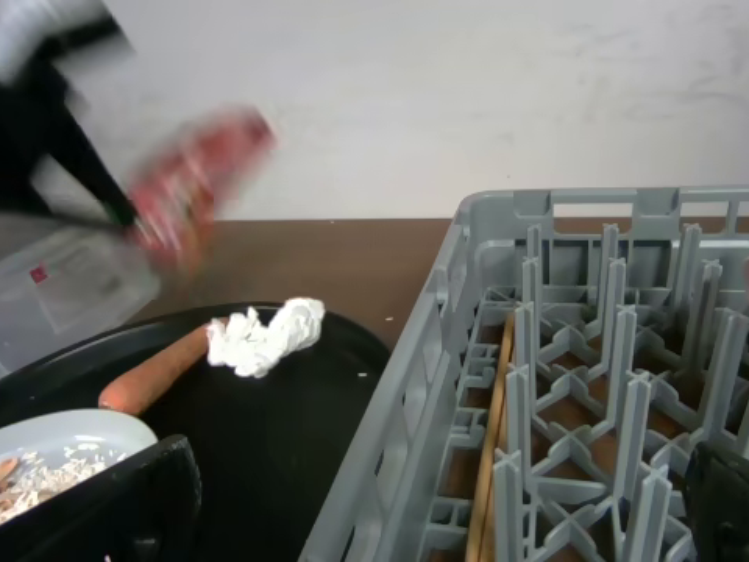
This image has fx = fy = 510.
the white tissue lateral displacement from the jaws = Left: 5.7 inches.
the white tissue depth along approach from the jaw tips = 10.3 inches.
